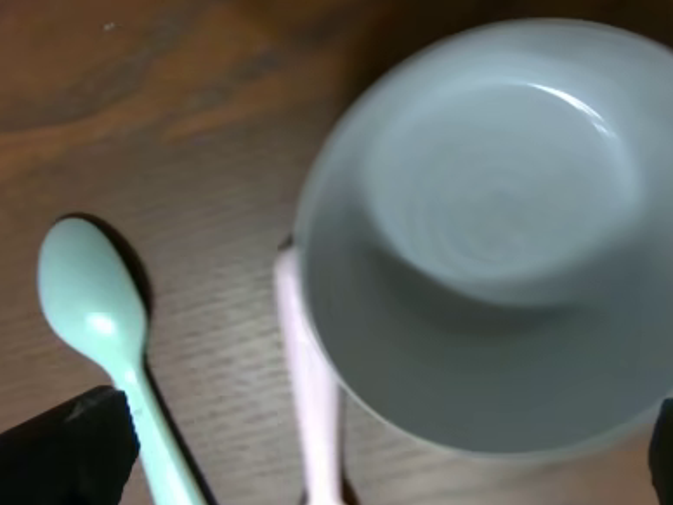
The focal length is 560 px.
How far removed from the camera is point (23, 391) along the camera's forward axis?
21.9 cm

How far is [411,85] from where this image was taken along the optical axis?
0.17 meters

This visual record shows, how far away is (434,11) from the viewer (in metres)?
0.16

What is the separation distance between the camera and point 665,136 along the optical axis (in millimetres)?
157

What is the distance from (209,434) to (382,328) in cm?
8.9

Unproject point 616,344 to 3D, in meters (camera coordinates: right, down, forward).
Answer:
(0.088, 0.029, 0.170)

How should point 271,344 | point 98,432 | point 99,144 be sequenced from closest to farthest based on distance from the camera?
point 98,432 → point 99,144 → point 271,344

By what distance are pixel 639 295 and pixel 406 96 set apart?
9.7 centimetres

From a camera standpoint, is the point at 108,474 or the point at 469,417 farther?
the point at 469,417

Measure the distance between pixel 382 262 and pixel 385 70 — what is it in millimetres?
61

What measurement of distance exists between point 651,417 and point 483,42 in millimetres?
117

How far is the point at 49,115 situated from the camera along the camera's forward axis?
0.18 meters

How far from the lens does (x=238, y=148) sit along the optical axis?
0.593 feet

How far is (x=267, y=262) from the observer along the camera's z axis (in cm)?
19.4

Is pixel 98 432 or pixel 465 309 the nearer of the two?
pixel 98 432

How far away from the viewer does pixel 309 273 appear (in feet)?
0.50

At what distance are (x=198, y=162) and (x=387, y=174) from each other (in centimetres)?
6.1

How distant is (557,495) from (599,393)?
79 mm

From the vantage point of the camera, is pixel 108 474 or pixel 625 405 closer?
pixel 108 474

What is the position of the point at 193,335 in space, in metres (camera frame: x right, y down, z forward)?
(-0.050, 0.029, 0.206)

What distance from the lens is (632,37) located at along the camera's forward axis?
0.16 metres

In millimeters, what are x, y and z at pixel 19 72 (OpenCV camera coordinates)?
(-96, -55, 177)

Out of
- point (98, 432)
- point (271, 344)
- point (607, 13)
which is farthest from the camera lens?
point (271, 344)
